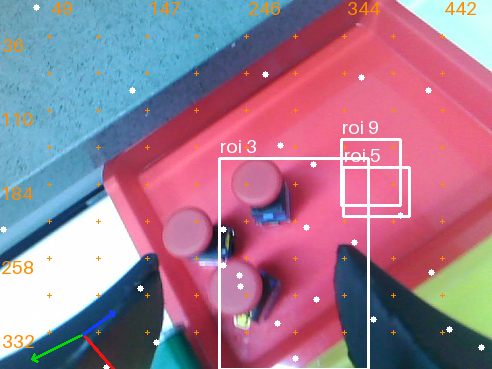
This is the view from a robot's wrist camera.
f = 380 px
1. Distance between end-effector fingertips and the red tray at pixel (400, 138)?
27.0 centimetres.
